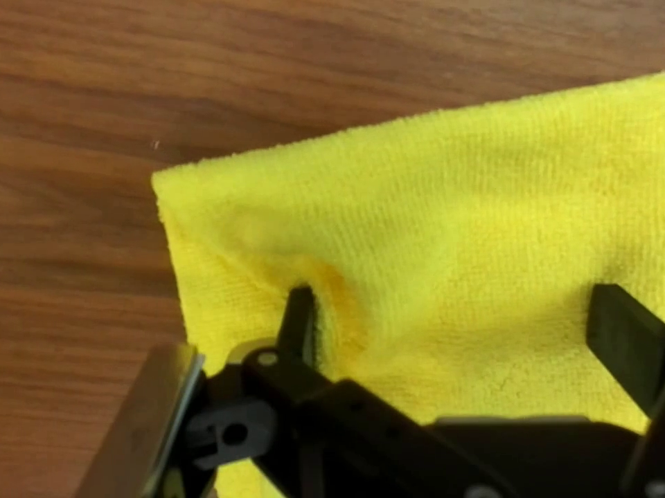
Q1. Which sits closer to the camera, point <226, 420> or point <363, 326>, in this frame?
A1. point <226, 420>

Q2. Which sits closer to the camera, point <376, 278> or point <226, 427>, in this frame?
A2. point <226, 427>

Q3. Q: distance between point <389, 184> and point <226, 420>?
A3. 76 mm

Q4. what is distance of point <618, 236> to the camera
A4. 147 mm

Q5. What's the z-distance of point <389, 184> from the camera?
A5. 145 mm

